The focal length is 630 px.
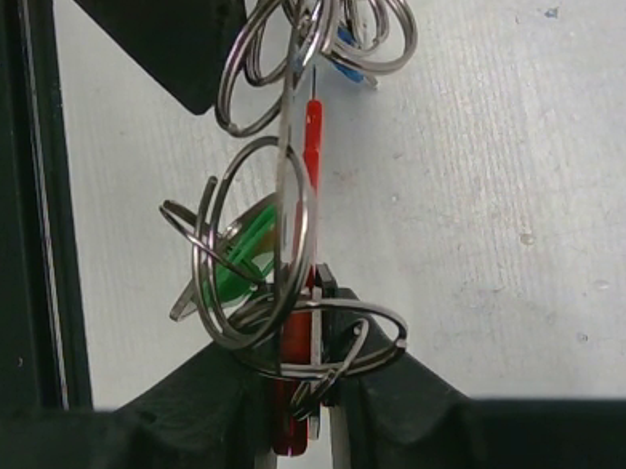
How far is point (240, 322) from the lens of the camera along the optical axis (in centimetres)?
11.9

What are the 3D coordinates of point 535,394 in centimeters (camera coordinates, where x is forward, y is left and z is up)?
(24.4, -8.6, -6.2)

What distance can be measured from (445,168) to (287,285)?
15.6 centimetres

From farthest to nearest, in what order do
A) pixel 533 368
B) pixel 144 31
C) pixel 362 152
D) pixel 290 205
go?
pixel 362 152, pixel 533 368, pixel 290 205, pixel 144 31

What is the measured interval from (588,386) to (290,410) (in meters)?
0.172

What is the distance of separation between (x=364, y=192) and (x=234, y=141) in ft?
0.203

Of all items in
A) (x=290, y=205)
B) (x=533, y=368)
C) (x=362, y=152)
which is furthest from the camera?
(x=362, y=152)

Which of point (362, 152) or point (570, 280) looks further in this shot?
point (362, 152)

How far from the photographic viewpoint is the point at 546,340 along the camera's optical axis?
245mm

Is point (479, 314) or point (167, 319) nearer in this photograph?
point (479, 314)

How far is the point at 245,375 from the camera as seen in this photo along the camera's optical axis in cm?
9.2

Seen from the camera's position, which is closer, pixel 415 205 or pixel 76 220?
pixel 415 205

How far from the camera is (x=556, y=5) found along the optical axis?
256 millimetres

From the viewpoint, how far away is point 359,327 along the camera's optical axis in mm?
114

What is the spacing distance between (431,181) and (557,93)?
0.062m

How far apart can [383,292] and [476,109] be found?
0.276 ft

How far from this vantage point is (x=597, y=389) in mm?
240

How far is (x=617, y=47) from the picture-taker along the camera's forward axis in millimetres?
250

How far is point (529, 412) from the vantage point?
0.112 ft

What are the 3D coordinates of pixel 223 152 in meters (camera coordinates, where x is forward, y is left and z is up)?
(0.277, 0.039, 0.036)

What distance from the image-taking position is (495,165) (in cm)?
25.5

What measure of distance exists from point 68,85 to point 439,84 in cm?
17.1

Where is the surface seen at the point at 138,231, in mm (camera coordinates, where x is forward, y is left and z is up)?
(281, 78, 1)
